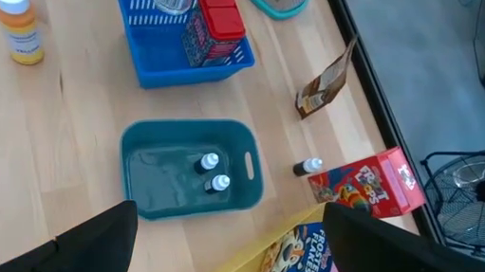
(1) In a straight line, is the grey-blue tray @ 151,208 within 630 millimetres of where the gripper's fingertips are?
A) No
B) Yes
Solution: B)
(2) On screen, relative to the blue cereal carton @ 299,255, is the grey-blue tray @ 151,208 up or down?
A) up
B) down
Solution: A)
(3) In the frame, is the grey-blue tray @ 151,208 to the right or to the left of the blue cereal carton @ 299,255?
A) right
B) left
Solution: B)
